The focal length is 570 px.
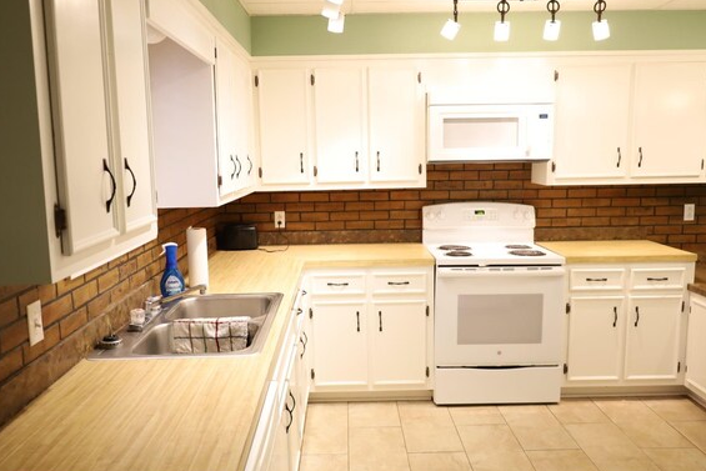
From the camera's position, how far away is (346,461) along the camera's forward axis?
2870 mm

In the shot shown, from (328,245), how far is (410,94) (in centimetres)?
116

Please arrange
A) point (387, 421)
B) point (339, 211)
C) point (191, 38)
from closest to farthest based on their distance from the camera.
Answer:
point (191, 38) → point (387, 421) → point (339, 211)

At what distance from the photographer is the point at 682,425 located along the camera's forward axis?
3.21 meters

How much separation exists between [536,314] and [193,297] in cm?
201

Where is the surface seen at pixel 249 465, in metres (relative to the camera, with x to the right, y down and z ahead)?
(-0.24, 0.53, 1.32)

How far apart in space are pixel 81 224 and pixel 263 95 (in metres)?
2.53

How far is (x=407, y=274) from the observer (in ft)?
11.2

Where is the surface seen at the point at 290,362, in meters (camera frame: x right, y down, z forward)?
(-0.26, 0.52, 2.32)

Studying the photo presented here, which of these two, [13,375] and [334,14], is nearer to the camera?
[13,375]

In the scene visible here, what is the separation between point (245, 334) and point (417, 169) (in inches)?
70.8

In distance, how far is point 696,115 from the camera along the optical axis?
3554 millimetres

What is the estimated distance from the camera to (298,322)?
108 inches

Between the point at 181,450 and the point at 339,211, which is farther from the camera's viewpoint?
the point at 339,211

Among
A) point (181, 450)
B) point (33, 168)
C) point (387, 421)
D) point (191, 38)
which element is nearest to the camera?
point (33, 168)

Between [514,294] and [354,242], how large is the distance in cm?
116

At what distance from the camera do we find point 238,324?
226 cm

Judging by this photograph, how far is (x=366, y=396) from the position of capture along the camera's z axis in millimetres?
3558

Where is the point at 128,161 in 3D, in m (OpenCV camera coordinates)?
(-0.56, -0.18, 1.41)

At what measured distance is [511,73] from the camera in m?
3.56

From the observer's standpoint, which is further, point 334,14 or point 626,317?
point 626,317

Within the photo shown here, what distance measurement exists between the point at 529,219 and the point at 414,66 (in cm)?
129

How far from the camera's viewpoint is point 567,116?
11.7 ft
